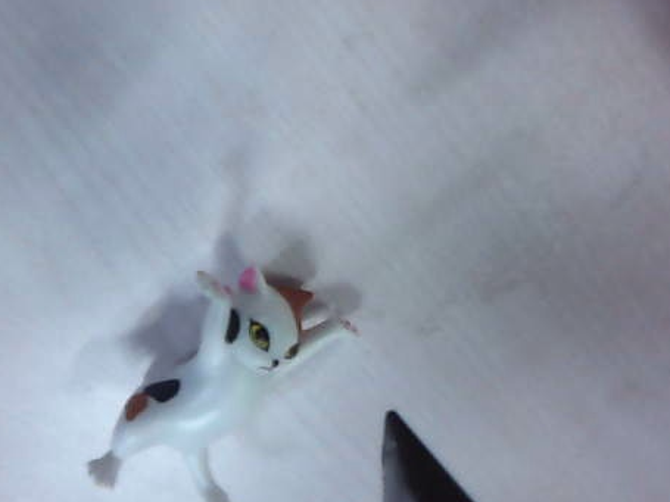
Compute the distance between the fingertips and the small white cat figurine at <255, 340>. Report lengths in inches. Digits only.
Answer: 1.6
